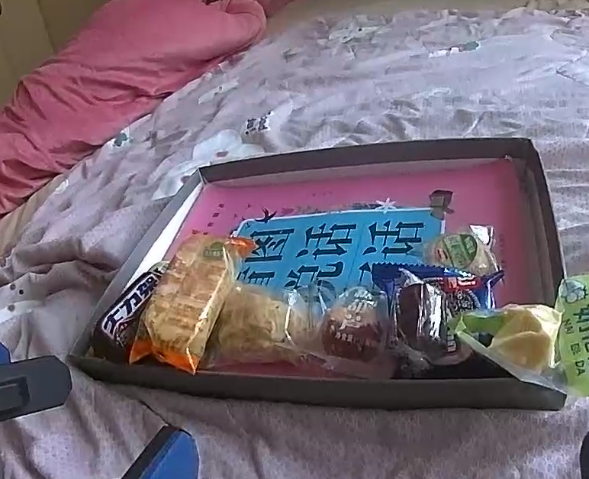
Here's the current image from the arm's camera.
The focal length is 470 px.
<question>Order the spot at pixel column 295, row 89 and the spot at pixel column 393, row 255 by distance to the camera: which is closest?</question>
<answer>The spot at pixel column 393, row 255</answer>
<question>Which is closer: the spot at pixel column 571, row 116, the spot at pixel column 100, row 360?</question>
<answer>The spot at pixel column 100, row 360</answer>
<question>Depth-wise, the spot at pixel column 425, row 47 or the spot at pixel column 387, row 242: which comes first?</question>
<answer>The spot at pixel column 387, row 242</answer>
